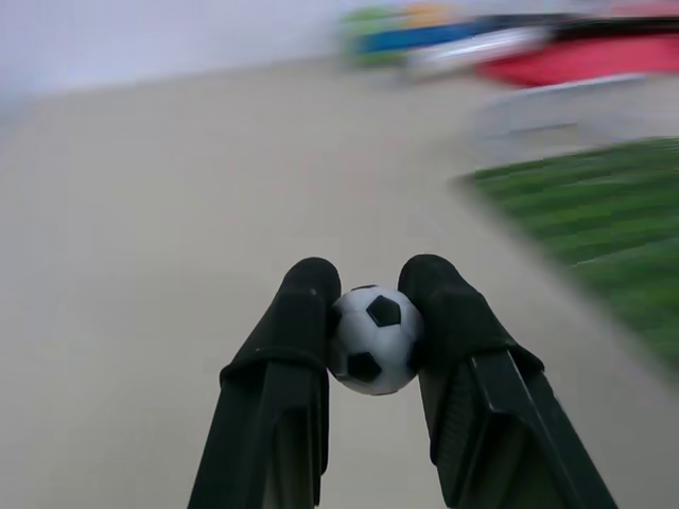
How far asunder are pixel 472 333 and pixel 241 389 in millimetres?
36

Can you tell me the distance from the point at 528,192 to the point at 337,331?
0.22 metres

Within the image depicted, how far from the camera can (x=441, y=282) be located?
79 millimetres

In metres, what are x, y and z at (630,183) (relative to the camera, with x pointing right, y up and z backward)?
(0.183, 0.045, -0.260)

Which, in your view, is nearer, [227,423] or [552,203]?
[227,423]

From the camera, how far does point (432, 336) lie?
72mm

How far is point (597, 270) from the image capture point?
0.20 m

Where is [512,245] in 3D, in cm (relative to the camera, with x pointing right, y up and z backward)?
(8.9, 0.5, -21.4)

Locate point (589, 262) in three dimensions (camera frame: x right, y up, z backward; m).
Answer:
(0.122, -0.003, -0.203)

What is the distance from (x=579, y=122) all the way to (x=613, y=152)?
0.166 ft

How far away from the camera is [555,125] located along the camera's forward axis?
328 millimetres

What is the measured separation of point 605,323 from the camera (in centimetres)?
17.2

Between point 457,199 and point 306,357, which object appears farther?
point 457,199

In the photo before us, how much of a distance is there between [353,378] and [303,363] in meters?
0.02

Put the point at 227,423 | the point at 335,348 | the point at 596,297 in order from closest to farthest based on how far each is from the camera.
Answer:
the point at 227,423 < the point at 335,348 < the point at 596,297

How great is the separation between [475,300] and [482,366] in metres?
0.01

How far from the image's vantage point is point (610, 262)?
0.664 feet

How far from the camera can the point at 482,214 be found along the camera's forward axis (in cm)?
23.6

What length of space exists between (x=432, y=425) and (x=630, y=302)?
15.7 centimetres

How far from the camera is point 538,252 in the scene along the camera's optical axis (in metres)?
0.21

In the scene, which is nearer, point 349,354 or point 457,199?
point 349,354

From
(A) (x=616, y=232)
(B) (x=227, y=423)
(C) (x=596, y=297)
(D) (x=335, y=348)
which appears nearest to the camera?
(B) (x=227, y=423)

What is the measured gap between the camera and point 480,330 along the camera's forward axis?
66 millimetres
